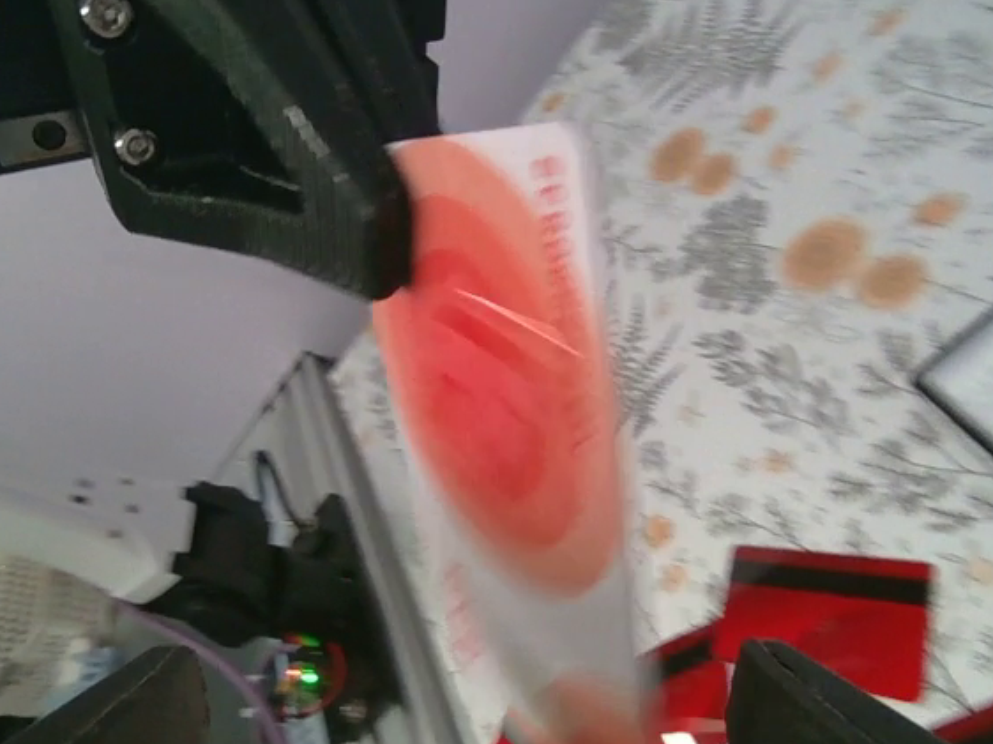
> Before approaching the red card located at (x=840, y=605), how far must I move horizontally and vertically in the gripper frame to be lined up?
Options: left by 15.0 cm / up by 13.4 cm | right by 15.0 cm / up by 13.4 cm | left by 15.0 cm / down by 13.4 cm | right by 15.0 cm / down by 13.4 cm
right by 15.0 cm / down by 13.4 cm
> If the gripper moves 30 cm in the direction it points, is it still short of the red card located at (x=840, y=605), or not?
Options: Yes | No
No
